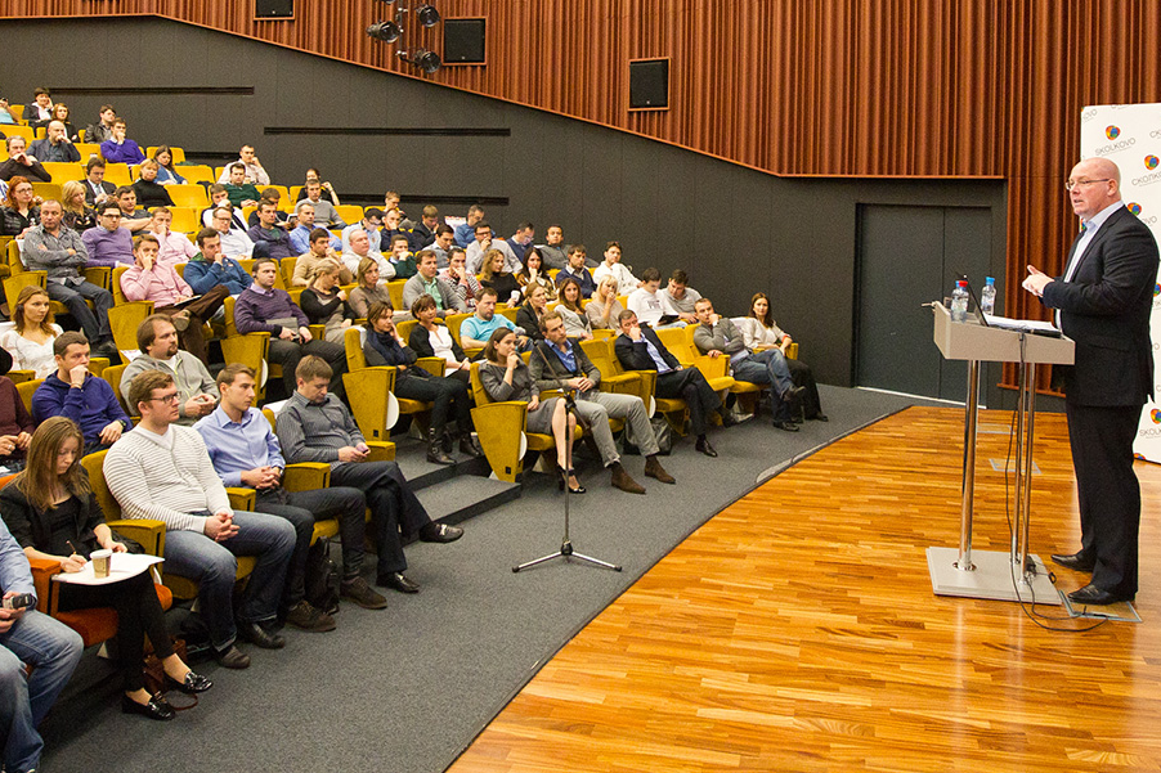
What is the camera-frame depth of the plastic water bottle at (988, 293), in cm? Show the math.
Edges: (990, 276), (986, 315)
Physical size parallel to the image plane ≈ 13.0 cm
Size in pixels = sqrt((990 - 986)^2 + (315 - 276)^2) = 39 px
Focal length ≈ 1080 px
Distance from the camera = focal length * physical size / size in pixels = 1080 * 13.0 / 39 = 360.0 cm
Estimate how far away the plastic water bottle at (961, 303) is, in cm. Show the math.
Edges: (962, 279), (957, 321)
Physical size parallel to the image plane ≈ 13.8 cm
Size in pixels = sqrt((962 - 957)^2 + (321 - 279)^2) = 42 px
Distance from the camera = focal length * physical size / size in pixels = 1080 * 13.8 / 42 = 354.9 cm
